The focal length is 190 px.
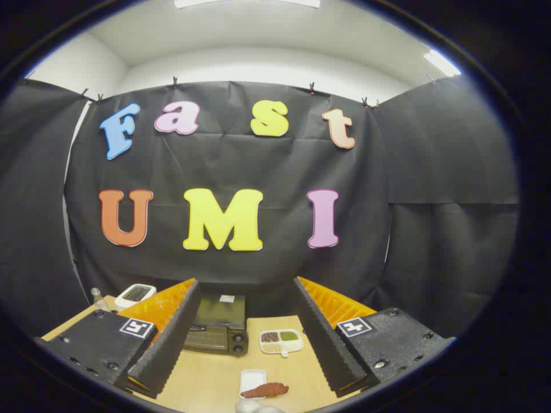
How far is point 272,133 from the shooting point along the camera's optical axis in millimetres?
835

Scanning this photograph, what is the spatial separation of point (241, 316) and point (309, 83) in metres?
1.36

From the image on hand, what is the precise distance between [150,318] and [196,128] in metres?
0.90

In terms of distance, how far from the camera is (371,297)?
0.86m

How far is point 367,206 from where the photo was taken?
89.8 centimetres

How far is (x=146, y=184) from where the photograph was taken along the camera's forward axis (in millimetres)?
695

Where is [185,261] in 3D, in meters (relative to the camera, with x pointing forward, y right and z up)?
(0.714, -0.392, -0.285)

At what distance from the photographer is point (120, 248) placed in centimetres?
62.7

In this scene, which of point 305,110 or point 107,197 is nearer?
point 107,197

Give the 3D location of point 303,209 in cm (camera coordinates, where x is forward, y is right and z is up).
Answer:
(84.5, 12.9, -1.3)

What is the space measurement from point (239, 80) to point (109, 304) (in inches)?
60.44

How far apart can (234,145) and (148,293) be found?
84.3 cm

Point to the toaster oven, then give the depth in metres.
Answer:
(218, 326), 0.396 metres

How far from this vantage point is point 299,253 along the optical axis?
2.685 ft

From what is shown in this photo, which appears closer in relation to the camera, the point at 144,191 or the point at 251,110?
the point at 144,191

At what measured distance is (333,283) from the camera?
2.761ft

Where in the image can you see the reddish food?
(266, 390)

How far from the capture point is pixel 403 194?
2.668ft
